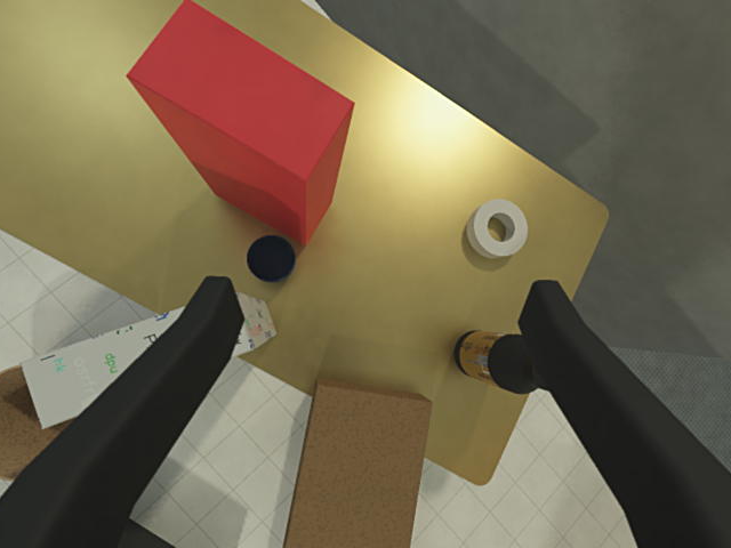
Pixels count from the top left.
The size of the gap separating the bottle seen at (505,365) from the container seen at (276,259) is 18.3 cm.
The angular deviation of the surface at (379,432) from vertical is 90 deg.
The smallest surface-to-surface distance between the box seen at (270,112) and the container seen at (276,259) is 0.8 cm.
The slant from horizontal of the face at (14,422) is 82 deg.
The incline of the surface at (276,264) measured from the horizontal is 0 deg.
